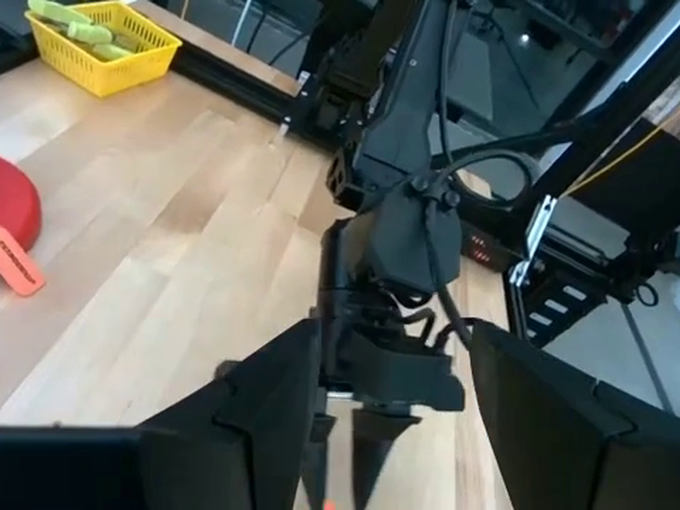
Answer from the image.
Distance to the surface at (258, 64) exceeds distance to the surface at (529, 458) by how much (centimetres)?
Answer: Roughly 75.7 centimetres
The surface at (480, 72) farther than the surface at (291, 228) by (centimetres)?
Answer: Roughly 63.0 centimetres
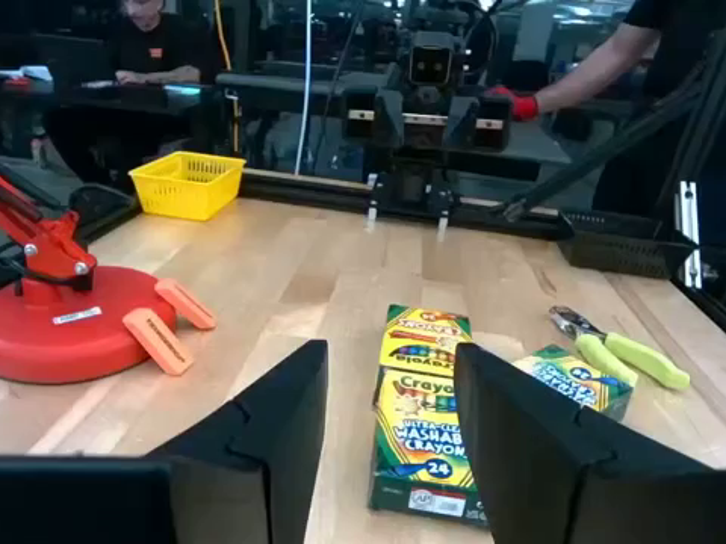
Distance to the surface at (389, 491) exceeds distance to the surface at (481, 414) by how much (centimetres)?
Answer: Roughly 18.4 centimetres
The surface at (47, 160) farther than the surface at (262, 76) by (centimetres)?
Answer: Roughly 244.3 centimetres
